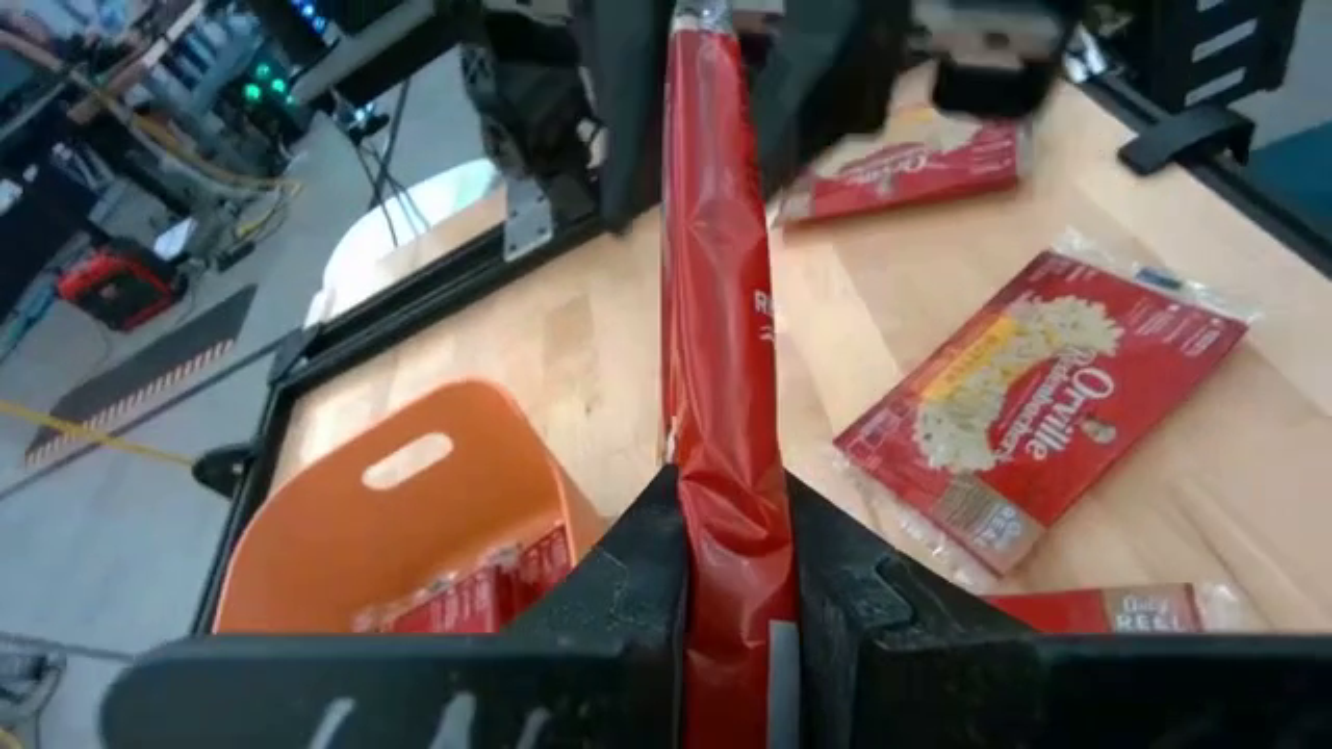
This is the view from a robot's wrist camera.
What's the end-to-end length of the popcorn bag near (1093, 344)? It measures roughly 168 mm.
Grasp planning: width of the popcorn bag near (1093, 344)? It measures about 100 mm.
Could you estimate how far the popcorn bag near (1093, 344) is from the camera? 319 mm from the camera.
